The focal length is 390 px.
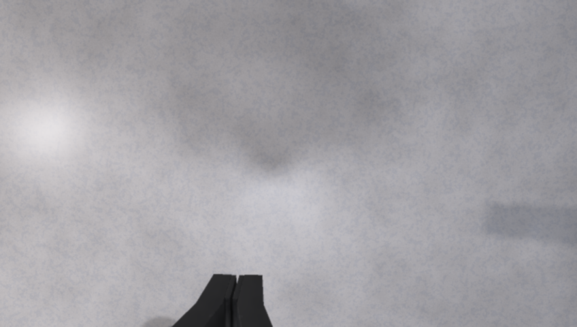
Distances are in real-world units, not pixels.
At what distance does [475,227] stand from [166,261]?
8.68 inches

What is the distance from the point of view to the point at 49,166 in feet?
0.90

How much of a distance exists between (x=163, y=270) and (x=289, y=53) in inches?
6.96

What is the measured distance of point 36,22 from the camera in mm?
257

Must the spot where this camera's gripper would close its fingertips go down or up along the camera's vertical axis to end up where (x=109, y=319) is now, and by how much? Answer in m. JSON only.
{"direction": "down", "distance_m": 0.064}

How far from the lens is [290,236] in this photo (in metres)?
0.28

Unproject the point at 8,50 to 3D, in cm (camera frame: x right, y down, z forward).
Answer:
(-18.6, -7.5, 26.1)

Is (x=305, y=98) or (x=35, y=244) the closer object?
(x=305, y=98)

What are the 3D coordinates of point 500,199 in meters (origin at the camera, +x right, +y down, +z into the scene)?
(0.146, 0.025, 0.271)

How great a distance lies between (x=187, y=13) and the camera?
0.26 metres

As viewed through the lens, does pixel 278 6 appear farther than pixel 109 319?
No

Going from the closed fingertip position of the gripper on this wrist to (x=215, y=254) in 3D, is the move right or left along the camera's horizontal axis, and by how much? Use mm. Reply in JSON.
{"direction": "left", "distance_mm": 33}

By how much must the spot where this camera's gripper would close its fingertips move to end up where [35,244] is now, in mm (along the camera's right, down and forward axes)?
(-163, 8, 128)

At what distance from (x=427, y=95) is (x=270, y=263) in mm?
159

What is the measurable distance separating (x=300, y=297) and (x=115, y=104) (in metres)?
0.19

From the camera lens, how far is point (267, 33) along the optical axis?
256 millimetres

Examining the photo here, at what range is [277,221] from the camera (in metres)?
0.28

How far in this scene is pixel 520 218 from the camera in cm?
27.3

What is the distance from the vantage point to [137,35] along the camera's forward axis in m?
0.26

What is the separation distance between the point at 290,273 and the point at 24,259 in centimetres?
19.3

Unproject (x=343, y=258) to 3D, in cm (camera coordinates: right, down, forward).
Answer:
(4.0, 6.8, 28.1)

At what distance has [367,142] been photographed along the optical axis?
266 mm

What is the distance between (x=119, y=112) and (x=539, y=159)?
0.29m

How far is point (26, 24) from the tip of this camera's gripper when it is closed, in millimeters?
232
